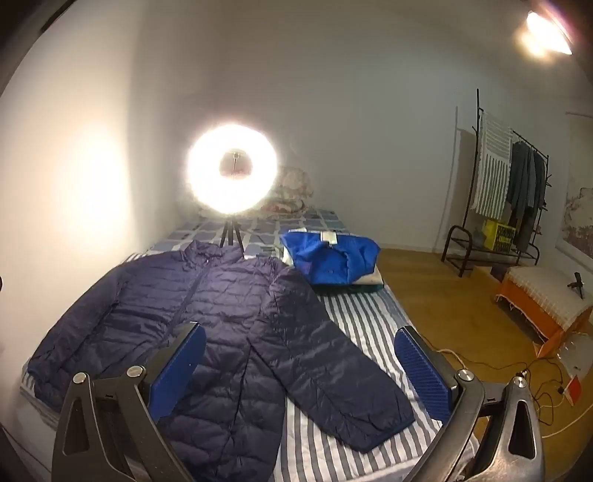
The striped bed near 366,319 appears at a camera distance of 56 cm.
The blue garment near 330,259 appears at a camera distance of 69 cm.
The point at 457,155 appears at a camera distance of 182 cm.
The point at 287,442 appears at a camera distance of 26 cm.
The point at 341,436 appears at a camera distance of 26 cm.
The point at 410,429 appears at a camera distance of 27 cm.
